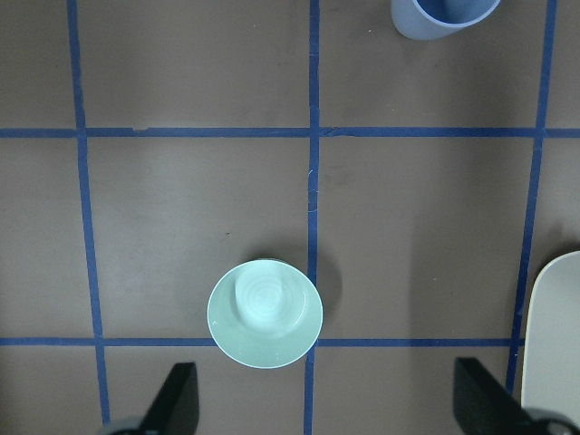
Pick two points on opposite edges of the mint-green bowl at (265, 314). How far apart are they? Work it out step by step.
Real size ≈ 12.1 cm
Edges: (224, 274), (305, 354)
Size in pixels = √((305 − 224)² + (354 − 274)²) = 114 px
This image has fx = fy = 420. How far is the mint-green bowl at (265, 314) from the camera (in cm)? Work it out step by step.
Depth = focal length × real size / size in pixels = 420 × 12.1 / 114 = 44.6 cm
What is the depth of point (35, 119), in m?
0.44
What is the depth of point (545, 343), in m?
0.48
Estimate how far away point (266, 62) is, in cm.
42.9
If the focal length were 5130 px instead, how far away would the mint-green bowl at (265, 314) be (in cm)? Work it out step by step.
Depth = focal length × real size / size in pixels = 5130 × 12.1 / 114 = 544.5 cm
